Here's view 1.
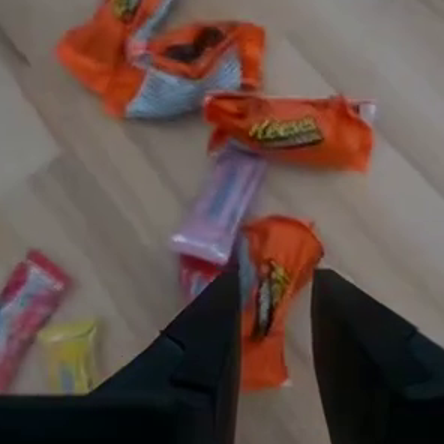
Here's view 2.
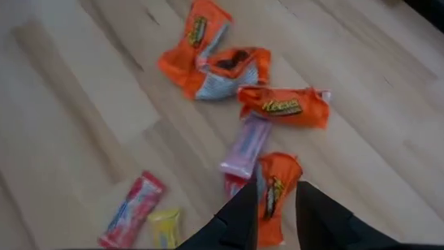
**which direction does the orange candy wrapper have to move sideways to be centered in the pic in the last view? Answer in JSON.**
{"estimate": "left"}

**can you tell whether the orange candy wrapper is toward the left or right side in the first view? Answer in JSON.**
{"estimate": "right"}

